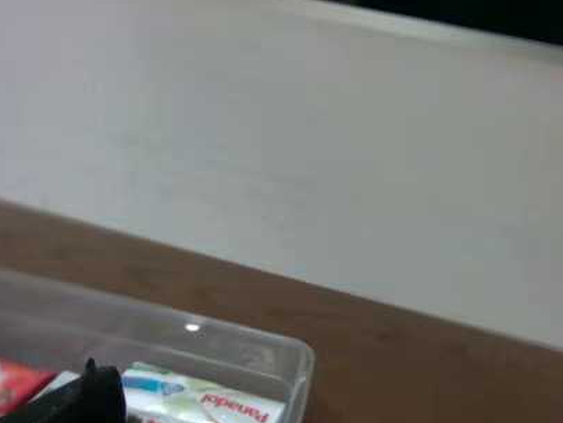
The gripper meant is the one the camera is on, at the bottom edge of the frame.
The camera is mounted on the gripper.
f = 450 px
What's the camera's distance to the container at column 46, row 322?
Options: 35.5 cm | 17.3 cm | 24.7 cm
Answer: 35.5 cm
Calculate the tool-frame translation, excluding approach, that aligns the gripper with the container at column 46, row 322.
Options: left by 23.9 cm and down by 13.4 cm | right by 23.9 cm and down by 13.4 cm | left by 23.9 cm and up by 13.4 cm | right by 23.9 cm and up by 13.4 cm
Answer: left by 23.9 cm and down by 13.4 cm
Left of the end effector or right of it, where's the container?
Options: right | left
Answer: left
